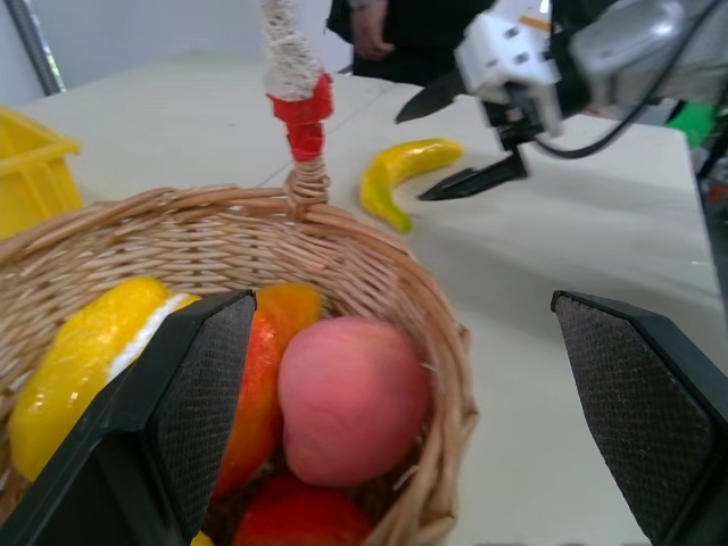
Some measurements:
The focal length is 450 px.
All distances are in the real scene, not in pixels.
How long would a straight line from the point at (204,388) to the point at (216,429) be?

Around 1.0cm.

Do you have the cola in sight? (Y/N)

N

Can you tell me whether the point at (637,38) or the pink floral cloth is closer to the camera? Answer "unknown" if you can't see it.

unknown

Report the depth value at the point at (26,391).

It's roughly 18.4cm from the lens.

